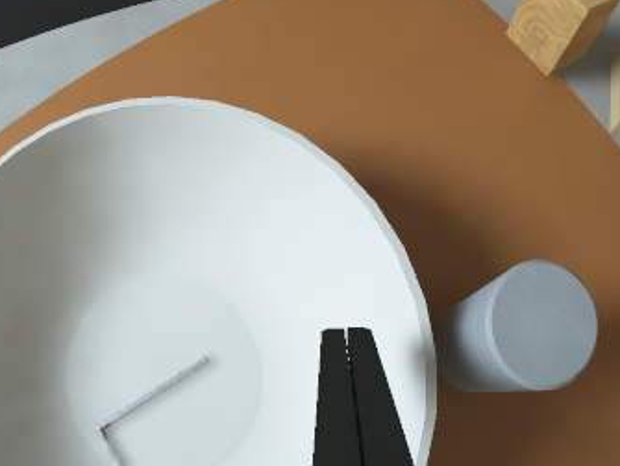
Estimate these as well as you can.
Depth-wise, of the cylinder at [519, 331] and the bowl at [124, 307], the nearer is the cylinder.
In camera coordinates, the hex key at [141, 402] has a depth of 15.7 cm.
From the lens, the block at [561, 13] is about 17.5 cm away.
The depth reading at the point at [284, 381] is 16.1 cm.
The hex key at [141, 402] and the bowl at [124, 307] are 3.7 cm apart.
